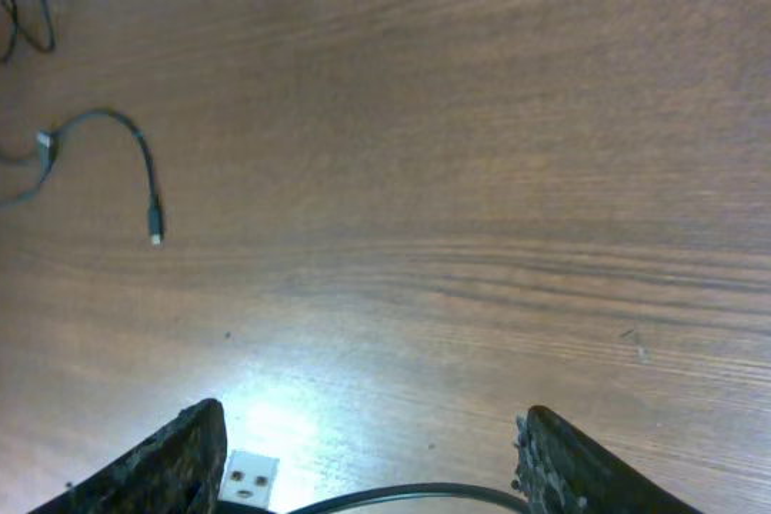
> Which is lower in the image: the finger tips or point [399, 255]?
The finger tips.
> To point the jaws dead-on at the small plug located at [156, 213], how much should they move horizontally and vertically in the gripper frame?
19 cm to the left, then 6 cm down.
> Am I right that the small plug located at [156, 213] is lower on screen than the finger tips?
No.
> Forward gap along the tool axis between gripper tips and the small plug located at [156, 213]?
30 cm.
